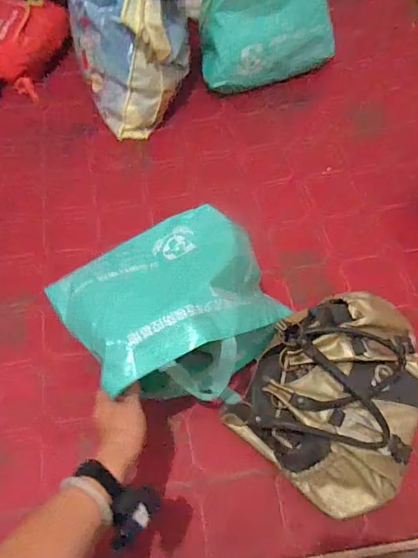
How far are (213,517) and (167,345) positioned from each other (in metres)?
0.319

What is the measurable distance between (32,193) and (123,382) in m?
0.680

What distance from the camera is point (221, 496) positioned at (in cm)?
62.2

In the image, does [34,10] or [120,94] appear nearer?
[120,94]

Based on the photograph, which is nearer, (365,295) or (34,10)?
(365,295)

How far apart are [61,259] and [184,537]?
624 mm

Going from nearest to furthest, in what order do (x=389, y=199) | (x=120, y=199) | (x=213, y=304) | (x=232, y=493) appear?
(x=213, y=304) < (x=232, y=493) < (x=389, y=199) < (x=120, y=199)

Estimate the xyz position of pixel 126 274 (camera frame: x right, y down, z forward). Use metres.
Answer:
(-0.134, -0.005, 0.620)

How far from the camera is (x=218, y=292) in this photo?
0.577 metres

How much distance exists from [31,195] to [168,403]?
2.091 feet

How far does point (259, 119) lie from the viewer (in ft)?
3.549

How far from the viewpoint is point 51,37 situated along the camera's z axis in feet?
3.943

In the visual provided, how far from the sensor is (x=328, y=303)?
722 mm

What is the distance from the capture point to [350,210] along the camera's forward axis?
0.918 m

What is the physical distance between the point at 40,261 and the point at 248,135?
60.6 cm

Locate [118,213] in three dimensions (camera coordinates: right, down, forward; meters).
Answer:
(-0.224, -0.154, 0.957)

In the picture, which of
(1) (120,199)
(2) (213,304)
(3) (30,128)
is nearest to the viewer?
(2) (213,304)

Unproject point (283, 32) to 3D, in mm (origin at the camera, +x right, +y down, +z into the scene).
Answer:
(173, -595, 1048)

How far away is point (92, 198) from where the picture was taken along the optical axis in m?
0.987

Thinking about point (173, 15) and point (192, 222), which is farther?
point (173, 15)

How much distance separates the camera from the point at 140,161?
105.2cm

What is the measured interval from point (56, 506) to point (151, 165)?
85.7cm

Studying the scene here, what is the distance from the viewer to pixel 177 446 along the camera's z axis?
0.641 metres
